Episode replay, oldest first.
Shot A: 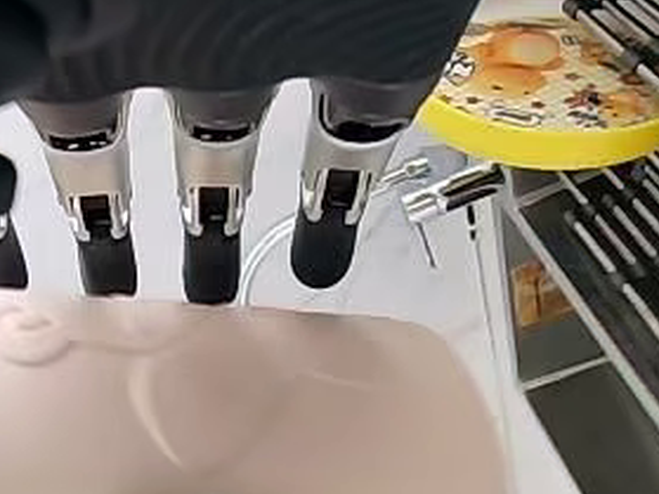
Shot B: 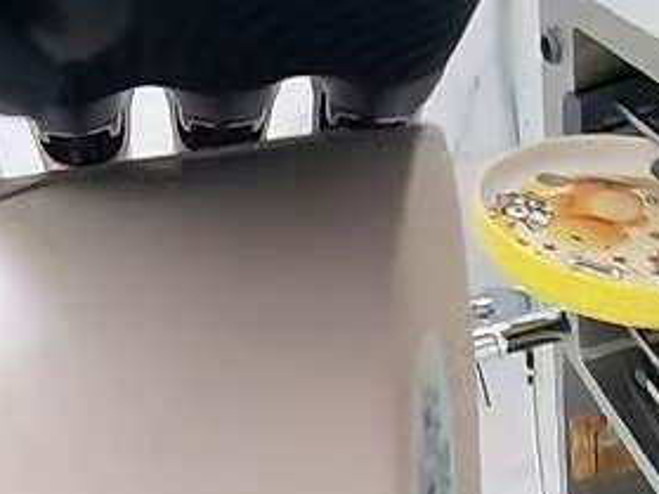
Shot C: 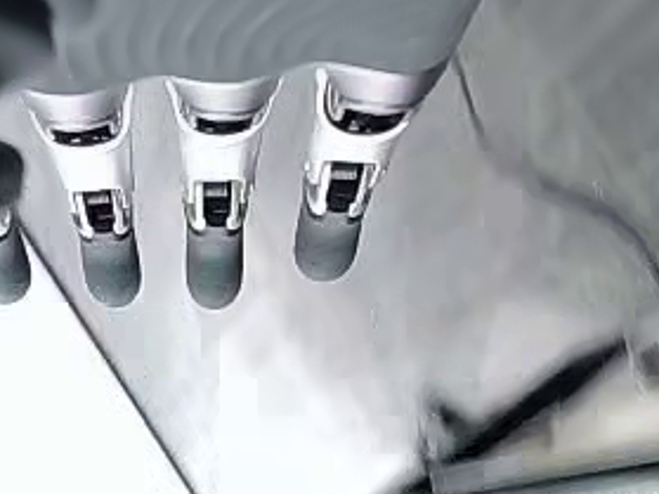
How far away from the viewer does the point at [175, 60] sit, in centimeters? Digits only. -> 9.3
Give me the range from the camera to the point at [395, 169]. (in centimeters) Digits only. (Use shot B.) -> 8.0
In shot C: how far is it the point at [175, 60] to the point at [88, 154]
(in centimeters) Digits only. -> 4.3
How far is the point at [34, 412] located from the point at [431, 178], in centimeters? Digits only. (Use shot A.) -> 79.4
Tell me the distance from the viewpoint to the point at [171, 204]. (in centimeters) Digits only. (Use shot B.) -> 9.0
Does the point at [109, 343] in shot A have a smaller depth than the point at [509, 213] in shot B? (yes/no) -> yes
